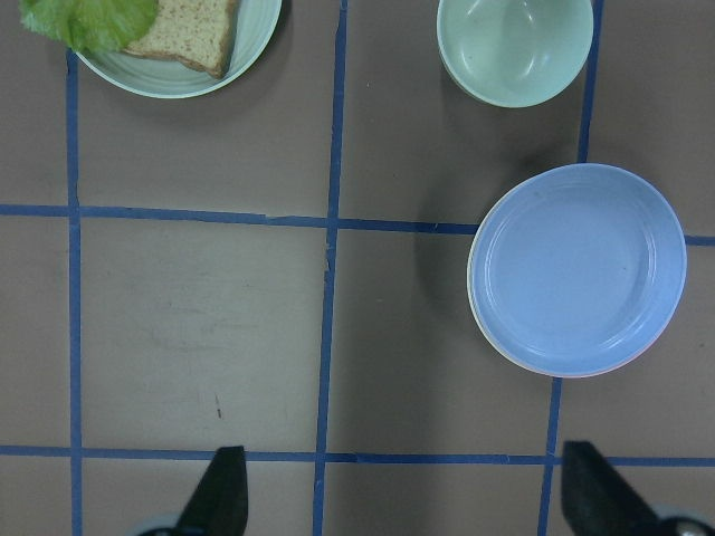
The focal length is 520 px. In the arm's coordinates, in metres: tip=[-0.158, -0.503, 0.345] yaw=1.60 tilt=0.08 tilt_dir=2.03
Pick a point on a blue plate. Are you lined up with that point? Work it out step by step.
Blue plate: pixel (577, 267)
Going straight down, the gripper lands at: (348, 300)
Offset right in the picture ≈ 0.228 m
Offset up in the picture ≈ 0.026 m
Picture right, in the arm's axes = (cos(yaw), sin(yaw)) = (cos(1.60), sin(1.60)) = (-0.029, 1.000)
Picture up, in the arm's axes = (-sin(yaw), cos(yaw)) = (-1.000, -0.029)
Move = offset right × picture right + offset up × picture up = 0.228 × (-0.029, 1.000) + 0.026 × (-1.000, -0.029) = (-0.033, 0.227) m
New position = tip + move = (-0.158, -0.503) + (-0.033, 0.227) = (-0.191, -0.276) m
Length of the move = √((-0.033)² + 0.227²) = 0.229 m
Lined up (within 0.02 m)? 0.229 ≥ 0.02, so no
